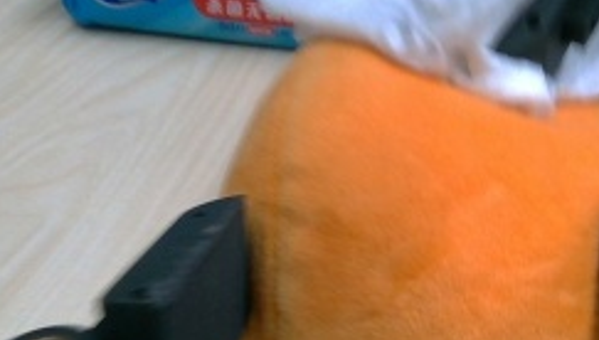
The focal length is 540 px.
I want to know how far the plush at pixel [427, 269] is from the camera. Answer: 92 mm
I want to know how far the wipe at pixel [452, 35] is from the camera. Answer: 106 mm
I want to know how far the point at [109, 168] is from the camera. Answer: 229 mm
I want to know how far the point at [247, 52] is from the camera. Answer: 298 mm
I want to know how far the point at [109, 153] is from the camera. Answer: 235 mm
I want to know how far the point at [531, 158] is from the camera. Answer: 103 mm
